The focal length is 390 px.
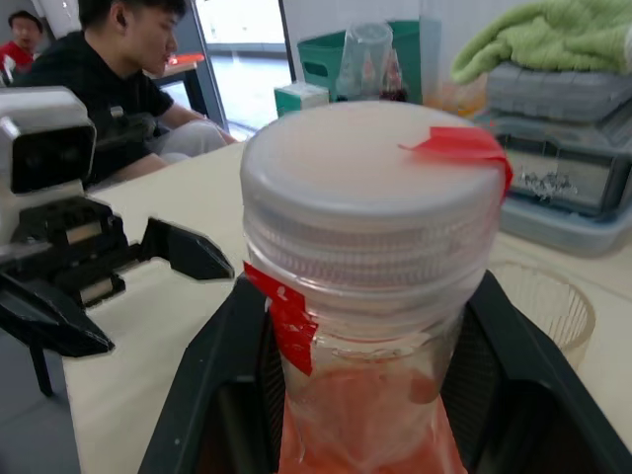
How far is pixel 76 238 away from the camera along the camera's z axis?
200mm

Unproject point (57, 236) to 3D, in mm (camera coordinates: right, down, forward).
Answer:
(-131, 2, 193)

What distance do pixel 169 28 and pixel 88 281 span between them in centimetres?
89.3

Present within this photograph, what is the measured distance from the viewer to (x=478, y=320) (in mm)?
63

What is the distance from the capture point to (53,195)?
0.662 ft

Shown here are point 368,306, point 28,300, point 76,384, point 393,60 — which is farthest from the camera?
point 393,60

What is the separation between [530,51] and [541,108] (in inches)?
2.14

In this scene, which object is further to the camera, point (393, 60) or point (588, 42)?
point (393, 60)

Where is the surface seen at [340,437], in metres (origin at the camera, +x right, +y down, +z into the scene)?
(0.005, 0.042, 0.078)

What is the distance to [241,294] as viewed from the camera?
6.8 centimetres

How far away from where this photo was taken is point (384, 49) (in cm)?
54.8

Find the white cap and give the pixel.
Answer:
(370,182)

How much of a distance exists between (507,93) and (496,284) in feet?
1.30

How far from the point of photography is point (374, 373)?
66mm

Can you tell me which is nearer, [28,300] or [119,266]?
[28,300]

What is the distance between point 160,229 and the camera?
0.22 m

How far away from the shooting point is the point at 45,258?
0.19 m

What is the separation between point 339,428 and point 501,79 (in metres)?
0.42
